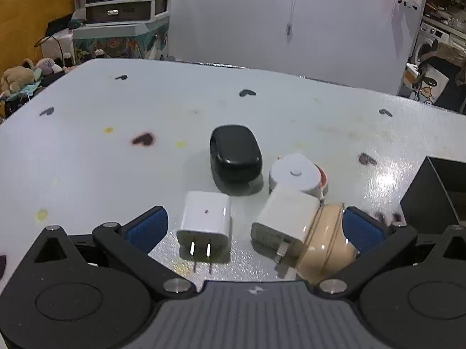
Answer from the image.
estimated width of the white cube adapter at (x=205, y=223): 3.8 cm
the white charger block at (x=286, y=218) aperture needed: 4.2 cm
lens-to-white cube adapter at (x=205, y=223) distance: 19.7 cm
